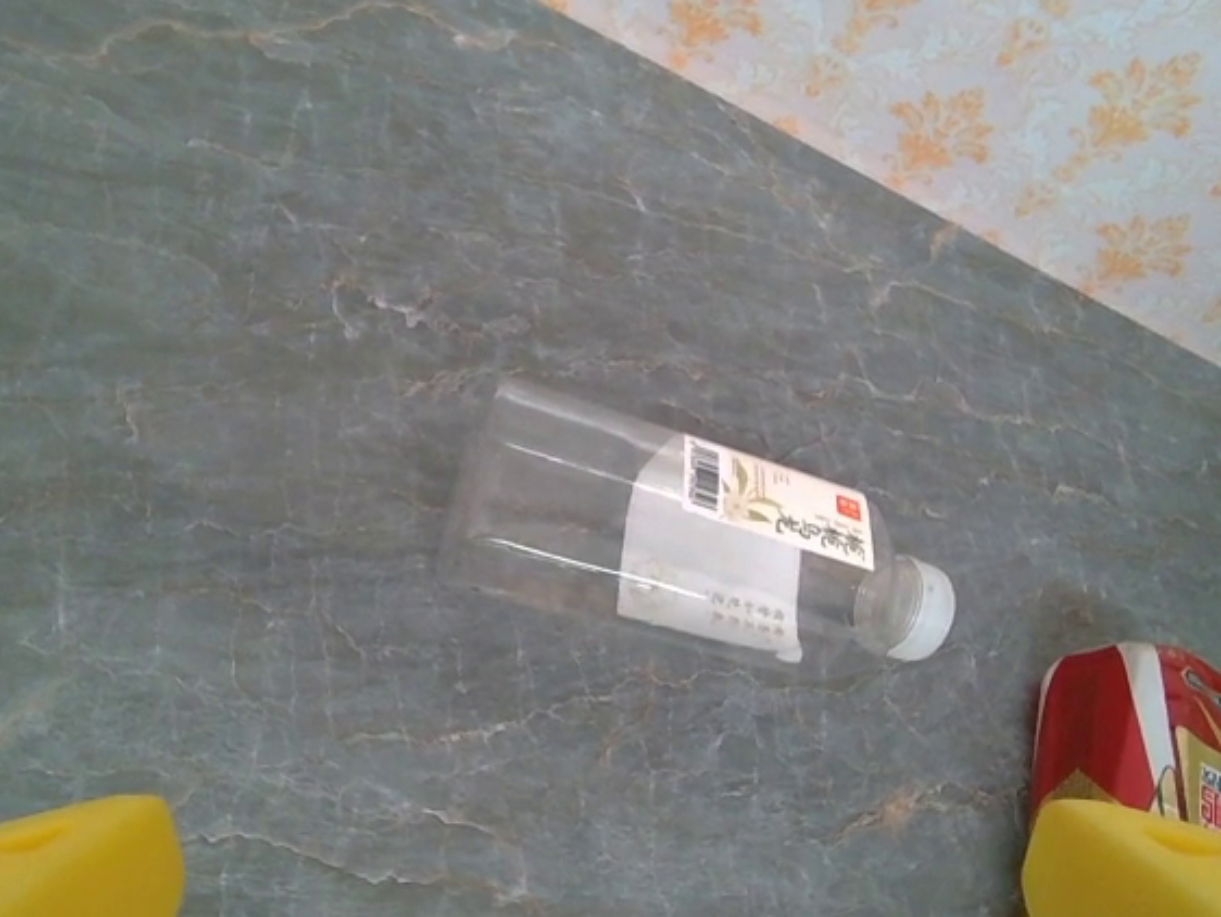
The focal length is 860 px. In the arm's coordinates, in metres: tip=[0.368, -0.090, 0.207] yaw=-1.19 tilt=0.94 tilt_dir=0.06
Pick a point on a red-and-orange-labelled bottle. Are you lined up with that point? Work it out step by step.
Red-and-orange-labelled bottle: pixel (1146, 729)
Going straight down, the gripper lands at: (355, 881)
Offset right in the picture ≈ 0.278 m
Offset up in the picture ≈ 0.054 m
Picture right, in the arm's axes = (cos(yaw), sin(yaw)) = (cos(-1.19), sin(-1.19)) = (0.372, -0.928)
Picture up, in the arm's axes = (-sin(yaw), cos(yaw)) = (0.928, 0.372)
Move = offset right × picture right + offset up × picture up = 0.278 × (0.372, -0.928) + 0.054 × (0.928, 0.372) = (0.154, -0.238) m
New position = tip + move = (0.368, -0.090) + (0.154, -0.238) = (0.522, -0.328) m
Length of the move = √(0.154² + (-0.238)²) = 0.283 m
Lined up (within 0.02 m)? 0.283 ≥ 0.02, so no
